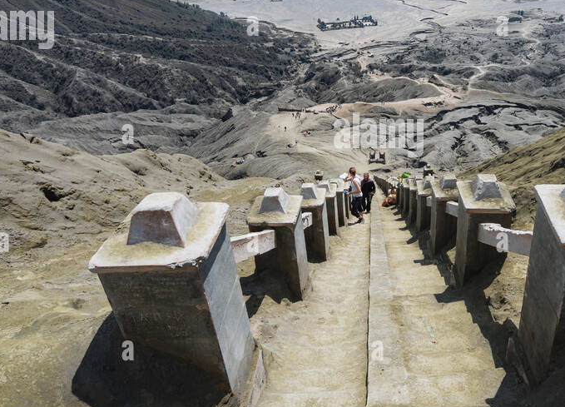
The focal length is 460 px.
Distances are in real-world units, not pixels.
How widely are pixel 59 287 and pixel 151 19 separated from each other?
6649 centimetres

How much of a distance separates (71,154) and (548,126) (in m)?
26.0

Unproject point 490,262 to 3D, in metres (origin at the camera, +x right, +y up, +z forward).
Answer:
(2.42, -0.69, 5.02)

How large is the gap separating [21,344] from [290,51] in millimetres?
57716

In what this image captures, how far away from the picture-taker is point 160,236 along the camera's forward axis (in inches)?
136

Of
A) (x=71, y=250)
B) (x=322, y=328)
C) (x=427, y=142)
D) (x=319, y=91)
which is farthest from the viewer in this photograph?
(x=319, y=91)

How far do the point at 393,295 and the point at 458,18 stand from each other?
8004cm

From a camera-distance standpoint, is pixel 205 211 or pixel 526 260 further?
pixel 526 260

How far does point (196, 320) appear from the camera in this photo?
3.54 m

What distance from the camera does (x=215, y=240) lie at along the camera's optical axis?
3574 millimetres

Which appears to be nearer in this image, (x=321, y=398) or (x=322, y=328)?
(x=321, y=398)

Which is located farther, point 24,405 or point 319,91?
point 319,91

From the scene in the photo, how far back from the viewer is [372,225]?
38.2 feet

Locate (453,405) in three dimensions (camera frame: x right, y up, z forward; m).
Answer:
(1.33, -1.55, 3.44)

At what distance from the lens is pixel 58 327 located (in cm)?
425

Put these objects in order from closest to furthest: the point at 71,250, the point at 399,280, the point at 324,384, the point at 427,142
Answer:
the point at 324,384 < the point at 399,280 < the point at 71,250 < the point at 427,142

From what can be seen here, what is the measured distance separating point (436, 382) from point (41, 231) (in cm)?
773

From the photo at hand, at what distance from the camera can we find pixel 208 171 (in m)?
22.2

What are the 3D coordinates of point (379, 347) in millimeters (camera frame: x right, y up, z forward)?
(917, -1329, 4251)

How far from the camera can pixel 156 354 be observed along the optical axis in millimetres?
3805

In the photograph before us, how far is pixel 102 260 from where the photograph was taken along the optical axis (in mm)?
3449

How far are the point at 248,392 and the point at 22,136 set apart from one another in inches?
489

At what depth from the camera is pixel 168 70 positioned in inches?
1652
